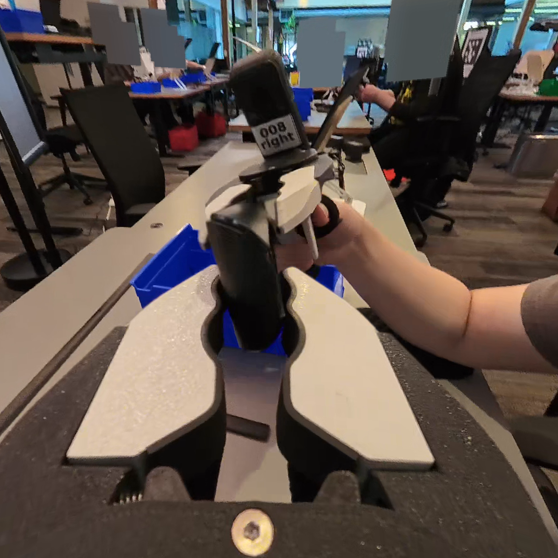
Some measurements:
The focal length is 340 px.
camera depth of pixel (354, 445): 6.5 cm
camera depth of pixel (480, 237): 254.5 cm
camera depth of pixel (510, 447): 39.2 cm
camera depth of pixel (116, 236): 81.5 cm
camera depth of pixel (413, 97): 192.9 cm
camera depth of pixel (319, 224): 32.5 cm
